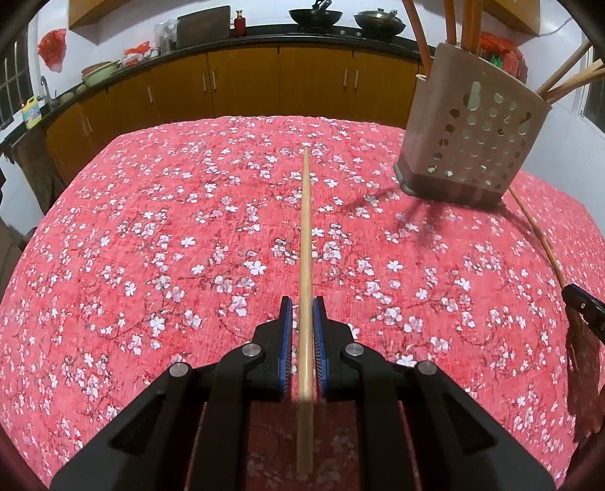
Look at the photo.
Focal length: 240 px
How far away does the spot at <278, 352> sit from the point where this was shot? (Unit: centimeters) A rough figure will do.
7 centimeters

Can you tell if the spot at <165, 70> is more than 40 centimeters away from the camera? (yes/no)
yes

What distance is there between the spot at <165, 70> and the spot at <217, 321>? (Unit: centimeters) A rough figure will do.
147 centimeters

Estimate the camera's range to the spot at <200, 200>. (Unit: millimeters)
186 millimeters

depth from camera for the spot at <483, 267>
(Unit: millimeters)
150 millimeters

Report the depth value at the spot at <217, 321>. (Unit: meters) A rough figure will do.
0.12 meters

